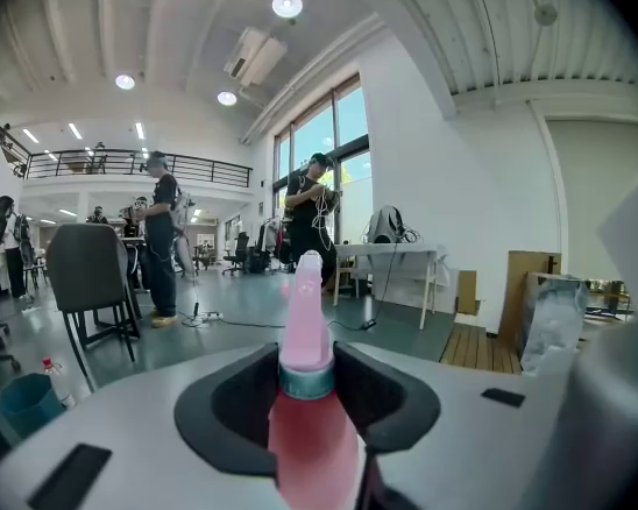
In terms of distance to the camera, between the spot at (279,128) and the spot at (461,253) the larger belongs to the spot at (279,128).
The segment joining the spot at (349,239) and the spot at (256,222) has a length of 3.49 m.
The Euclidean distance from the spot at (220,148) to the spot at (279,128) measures 2.12 m.
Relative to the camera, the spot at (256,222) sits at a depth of 5.50 m.
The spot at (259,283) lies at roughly 3.30 m from the camera.
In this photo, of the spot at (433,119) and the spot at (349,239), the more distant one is the spot at (349,239).
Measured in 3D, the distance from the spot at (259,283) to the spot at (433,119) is 3.94 m.
